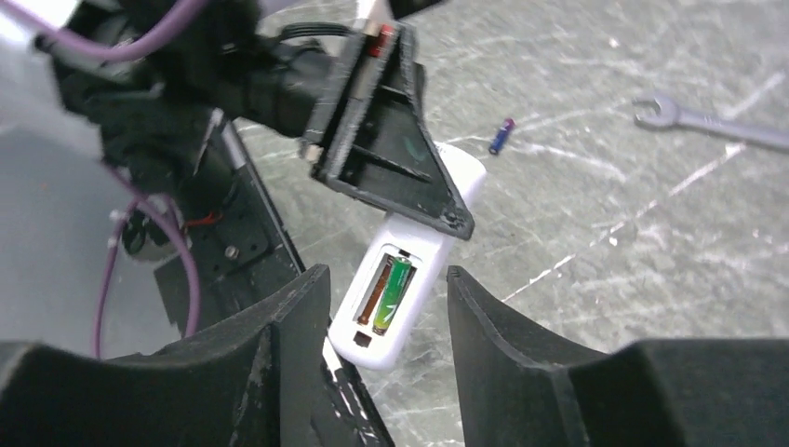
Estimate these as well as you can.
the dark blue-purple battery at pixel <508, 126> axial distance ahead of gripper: 10.6 inches
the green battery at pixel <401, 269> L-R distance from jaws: right by 0.2 inches
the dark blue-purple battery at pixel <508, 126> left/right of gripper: right
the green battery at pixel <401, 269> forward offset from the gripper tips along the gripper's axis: 2.0 inches
